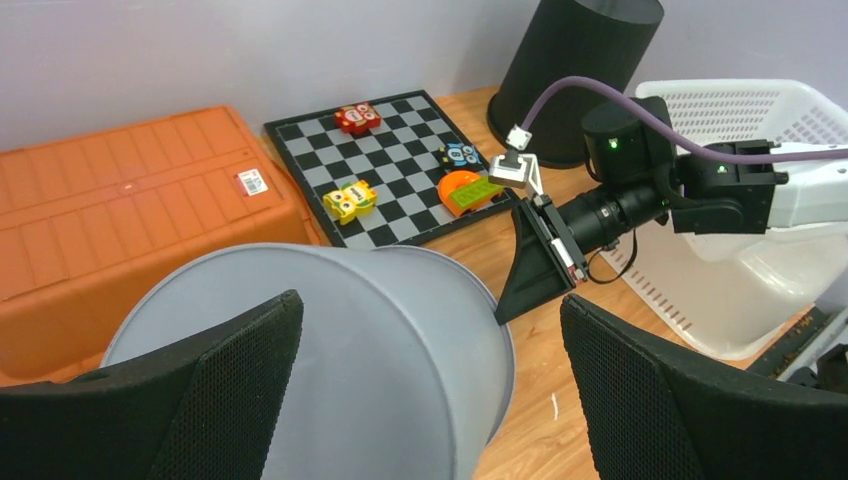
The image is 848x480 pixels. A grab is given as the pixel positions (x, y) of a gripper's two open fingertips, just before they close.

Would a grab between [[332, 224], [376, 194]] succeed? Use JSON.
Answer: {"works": true}

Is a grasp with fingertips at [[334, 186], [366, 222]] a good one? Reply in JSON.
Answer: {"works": true}

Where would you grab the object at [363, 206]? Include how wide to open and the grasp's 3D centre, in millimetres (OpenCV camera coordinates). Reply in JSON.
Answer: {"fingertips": [[332, 188], [367, 221]], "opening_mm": 77, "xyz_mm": [-121, -59, 638]}

